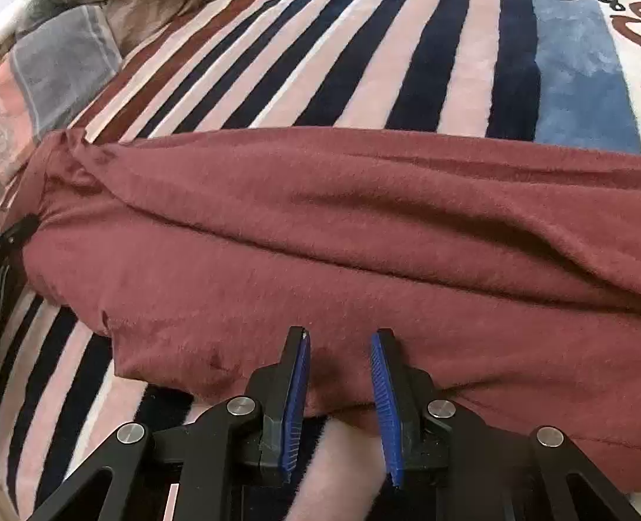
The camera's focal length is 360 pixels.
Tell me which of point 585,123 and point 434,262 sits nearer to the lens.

Point 434,262

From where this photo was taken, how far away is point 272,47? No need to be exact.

0.33 metres

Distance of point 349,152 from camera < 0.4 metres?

Yes

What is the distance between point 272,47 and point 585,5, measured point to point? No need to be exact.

0.32 metres

